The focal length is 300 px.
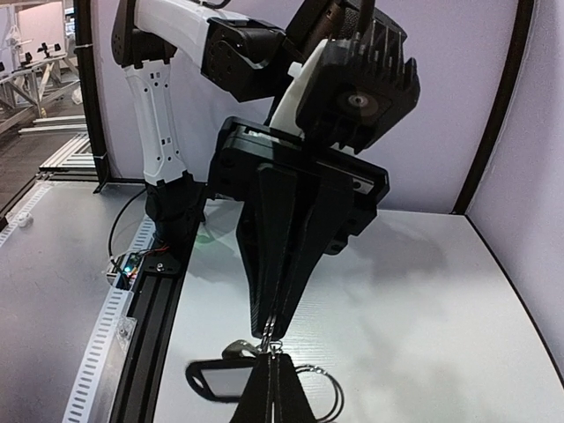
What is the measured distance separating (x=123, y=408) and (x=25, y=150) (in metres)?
3.47

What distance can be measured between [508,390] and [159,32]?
737 mm

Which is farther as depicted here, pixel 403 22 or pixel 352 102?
pixel 403 22

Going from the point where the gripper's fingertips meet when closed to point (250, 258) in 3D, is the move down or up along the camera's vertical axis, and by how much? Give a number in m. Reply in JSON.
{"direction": "up", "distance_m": 0.026}

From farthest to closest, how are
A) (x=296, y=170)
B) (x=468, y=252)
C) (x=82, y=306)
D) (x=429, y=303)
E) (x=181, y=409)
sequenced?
(x=468, y=252)
(x=429, y=303)
(x=82, y=306)
(x=181, y=409)
(x=296, y=170)

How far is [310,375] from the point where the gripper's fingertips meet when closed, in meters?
0.34

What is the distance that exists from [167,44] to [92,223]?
42.1cm

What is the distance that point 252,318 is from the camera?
0.14 meters

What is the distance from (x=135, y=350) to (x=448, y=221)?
2.517 feet

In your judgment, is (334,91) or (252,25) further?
(252,25)

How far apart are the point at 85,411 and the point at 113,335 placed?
0.428 ft

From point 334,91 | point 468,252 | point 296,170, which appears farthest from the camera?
point 468,252

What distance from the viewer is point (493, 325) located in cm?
44.5

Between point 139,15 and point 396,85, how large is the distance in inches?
14.77

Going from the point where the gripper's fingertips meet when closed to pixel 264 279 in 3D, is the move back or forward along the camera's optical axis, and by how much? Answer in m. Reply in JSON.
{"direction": "forward", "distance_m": 0.037}

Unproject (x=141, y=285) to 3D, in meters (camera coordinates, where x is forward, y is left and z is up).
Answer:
(0.480, 0.231, -0.127)

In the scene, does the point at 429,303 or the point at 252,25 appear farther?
the point at 429,303

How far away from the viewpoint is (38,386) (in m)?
0.29

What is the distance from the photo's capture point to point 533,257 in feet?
1.64

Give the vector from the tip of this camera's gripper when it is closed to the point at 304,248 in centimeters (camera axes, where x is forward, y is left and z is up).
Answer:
(4.3, -1.3, 3.5)

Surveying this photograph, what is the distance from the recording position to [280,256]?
5.26 inches

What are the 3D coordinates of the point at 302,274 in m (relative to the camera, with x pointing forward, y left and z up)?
(0.134, -0.013, -0.028)

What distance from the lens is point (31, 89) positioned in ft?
9.08

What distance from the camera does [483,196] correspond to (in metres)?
0.70

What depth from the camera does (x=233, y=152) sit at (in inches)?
5.79

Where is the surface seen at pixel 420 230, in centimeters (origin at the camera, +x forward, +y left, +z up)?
(67.4, -35.5, -4.5)

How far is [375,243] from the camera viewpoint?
623mm
